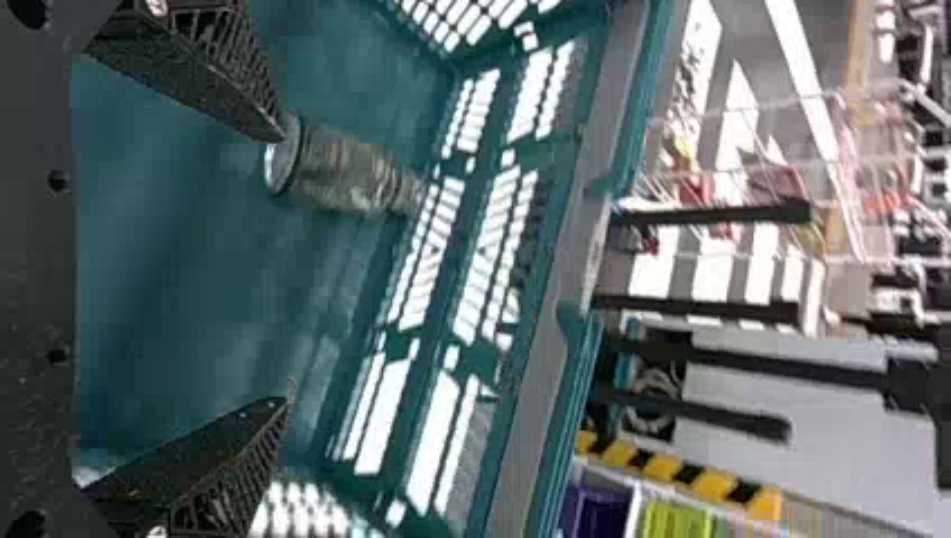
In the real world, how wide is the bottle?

6.6 centimeters

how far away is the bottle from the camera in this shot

40.2 centimeters

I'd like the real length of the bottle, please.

14.6 centimeters

